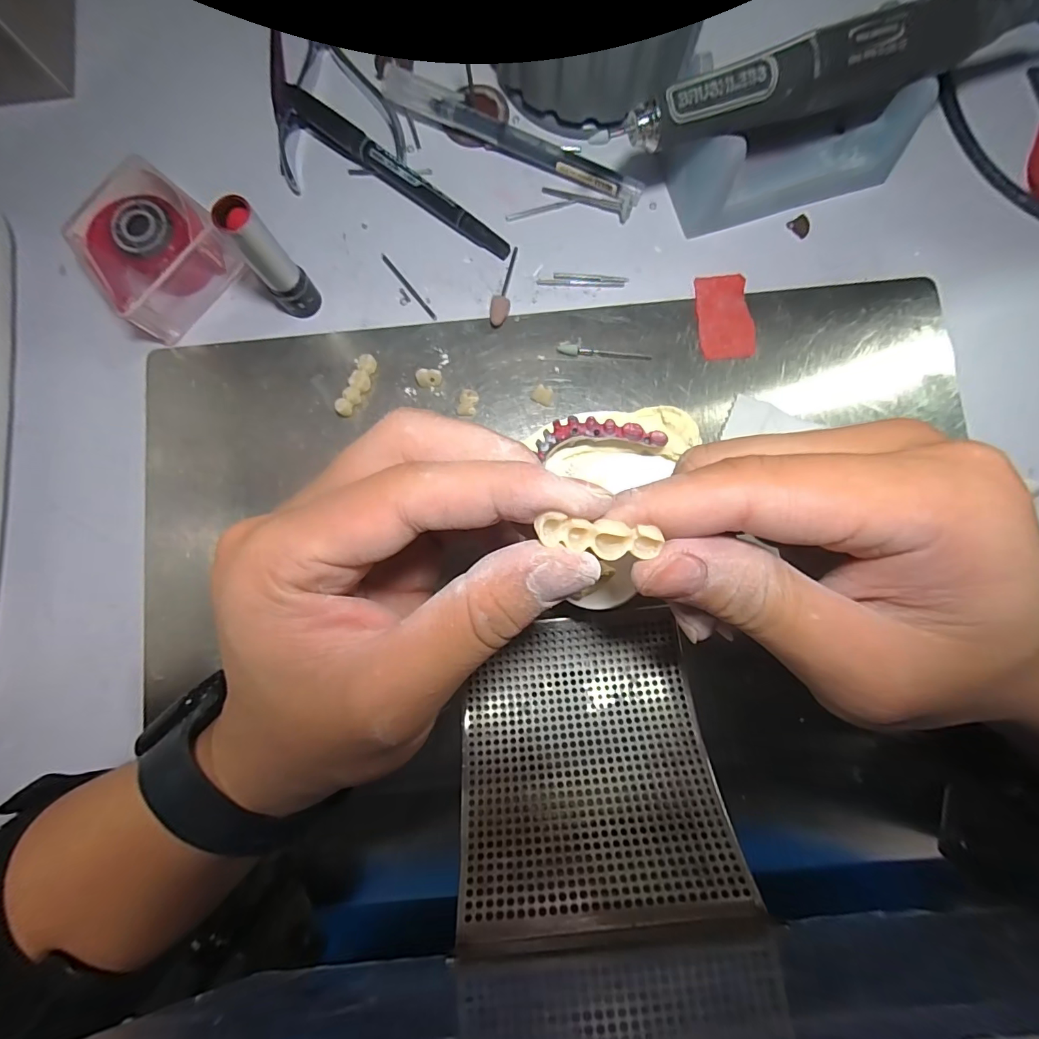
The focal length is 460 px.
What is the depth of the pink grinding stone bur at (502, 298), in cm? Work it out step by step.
Edge pixels: (512, 249), (501, 327)
Physical size parallel to the image plane ≈ 4.0 cm
Apparent size = √((512 - 501)² + (327 - 249)²) = 79 px
Depth = focal length · physical size / apparent size = 460 · 4.0 / 79 = 23.3 cm
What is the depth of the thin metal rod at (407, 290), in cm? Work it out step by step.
Edge pixels: (381, 256), (435, 320)
Physical size parallel to the image plane ≈ 4.3 cm
Apparent size = √((435 - 381)² + (320 - 256)²) = 84 px
Depth = focal length · physical size / apparent size = 460 · 4.3 / 84 = 23.5 cm
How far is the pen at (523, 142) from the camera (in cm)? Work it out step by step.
Edge pixels: (381, 80), (642, 191)
Physical size parallel to the image plane ≈ 14.6 cm
Apparent size = √((642 - 381)² + (191 - 80)²) = 284 px
Depth = focal length · physical size / apparent size = 460 · 14.6 / 284 = 23.6 cm
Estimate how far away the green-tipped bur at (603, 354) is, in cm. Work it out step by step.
Edge pixels: (556, 346), (650, 360)
Physical size parallel to the image plane ≈ 4.7 cm
Apparent size = √((650 - 556)² + (360 - 346)²) = 95 px
Depth = focal length · physical size / apparent size = 460 · 4.7 / 95 = 22.8 cm
